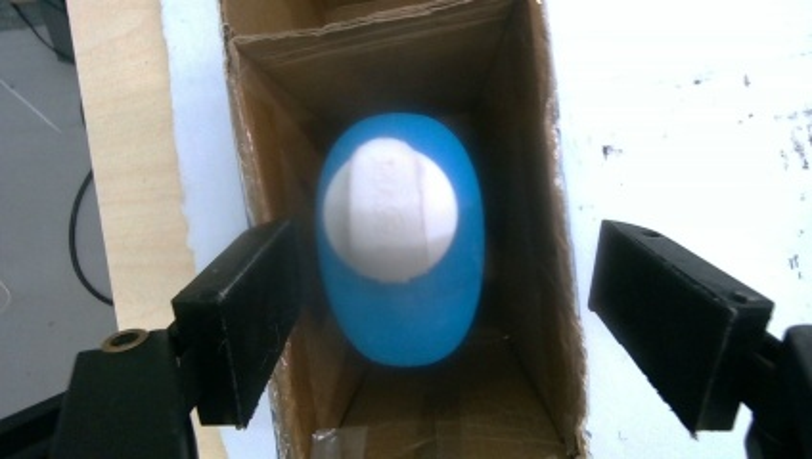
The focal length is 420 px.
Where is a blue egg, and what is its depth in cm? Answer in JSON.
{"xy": [399, 213], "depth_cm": 9.2}
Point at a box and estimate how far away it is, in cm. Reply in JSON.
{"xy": [336, 62], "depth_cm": 15.2}
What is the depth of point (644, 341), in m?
0.085
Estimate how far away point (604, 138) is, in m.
0.281
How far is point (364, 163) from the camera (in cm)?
9.0
